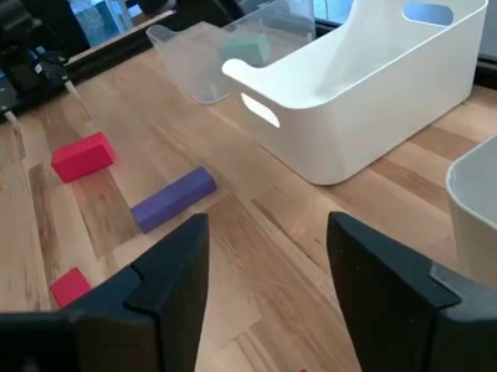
If the photo were cut vertically halfway between the red block at (85, 156) and the purple block at (193, 187), would the red block at (85, 156) be on the right or left piece?

left

If the arm carries something sideways from the purple block at (193, 187) to the red block at (85, 156), which direction does it move across the picture, left or right?

left

If you were moving the white bin at (367, 84) instead, would you move it left or right, as the camera sees it, to put it dead centre?

left

